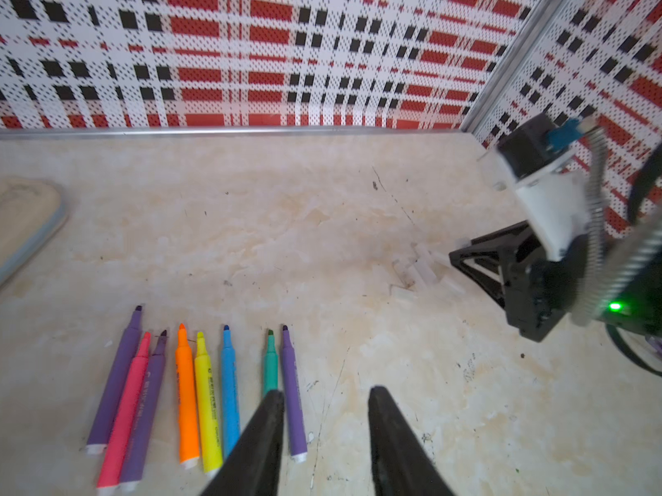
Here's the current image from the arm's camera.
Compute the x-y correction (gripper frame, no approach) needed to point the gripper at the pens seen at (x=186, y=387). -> 5.2 in to the left; 5.7 in down
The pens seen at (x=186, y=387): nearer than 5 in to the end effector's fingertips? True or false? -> false
